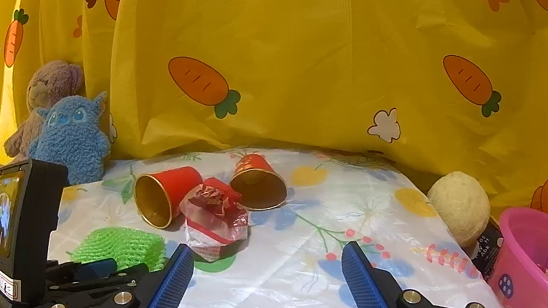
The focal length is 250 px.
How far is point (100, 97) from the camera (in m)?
0.403
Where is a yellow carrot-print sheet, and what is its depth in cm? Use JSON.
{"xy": [427, 44], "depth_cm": 35.1}
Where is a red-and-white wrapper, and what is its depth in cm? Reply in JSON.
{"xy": [217, 221], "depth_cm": 24.5}
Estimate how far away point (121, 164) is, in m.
0.456
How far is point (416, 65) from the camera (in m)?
0.359
